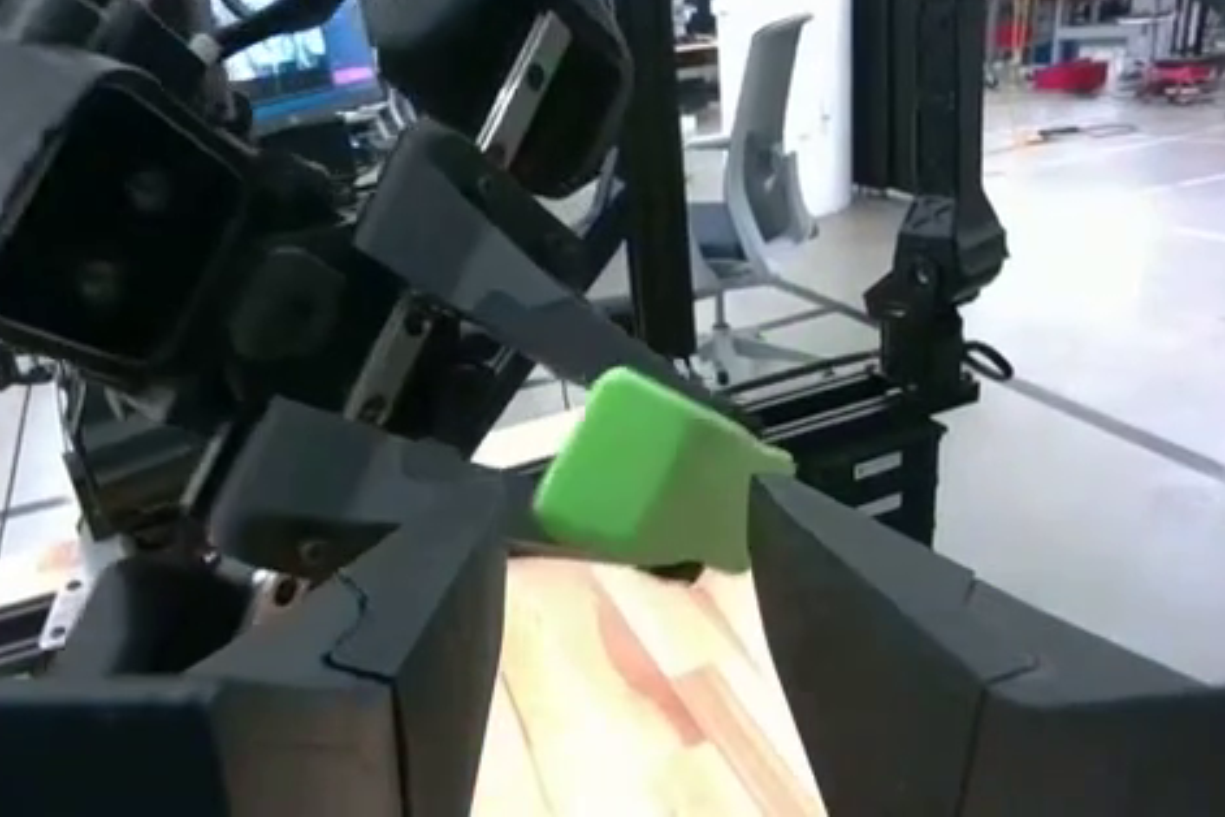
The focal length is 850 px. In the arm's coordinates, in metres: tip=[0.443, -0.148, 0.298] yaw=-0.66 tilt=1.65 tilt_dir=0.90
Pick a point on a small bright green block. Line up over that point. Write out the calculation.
Small bright green block: pixel (643, 493)
Going straight down, the gripper lands at: (629, 503)
Offset right in the picture ≈ 0.002 m
Offset up in the picture ≈ -0.001 m
Picture right, in the arm's axes = (cos(yaw), sin(yaw)) = (cos(-0.66), sin(-0.66)) = (0.790, -0.613)
Picture up, in the arm's axes = (-sin(yaw), cos(yaw)) = (0.613, 0.790)
Move = offset right * picture right + offset up * picture up = 0.002 * (0.790, -0.613) + (-0.001) * (0.613, 0.790) = (0.001, -0.002) m
New position = tip + move = (0.443, -0.148) + (0.001, -0.002) = (0.444, -0.150) m
Distance to move = sqrt(0.001^2 + (-0.002)^2) = 0.002 m
Already lined up (within 0.02 m)? 0.002 < 0.02, so yes
